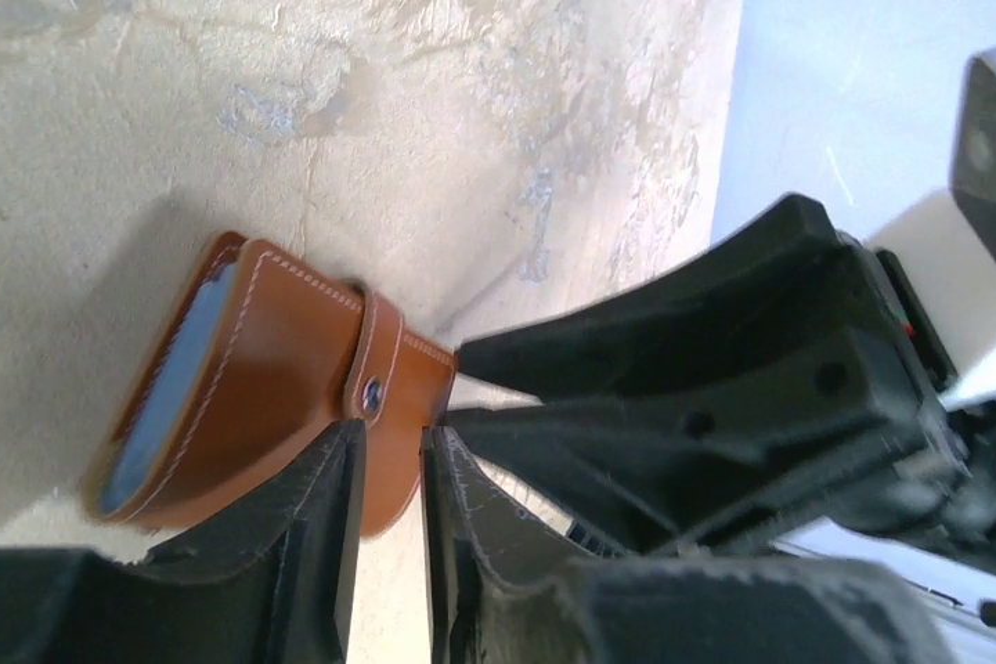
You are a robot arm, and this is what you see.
Is the card holder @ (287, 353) found on the right side of the jaws from the camera's view? Answer in JSON.
=> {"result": false}
Along the direction of approach, how far does the card holder lie ahead of the tips (millimeters)? Answer in JSON.
=> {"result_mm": 14}
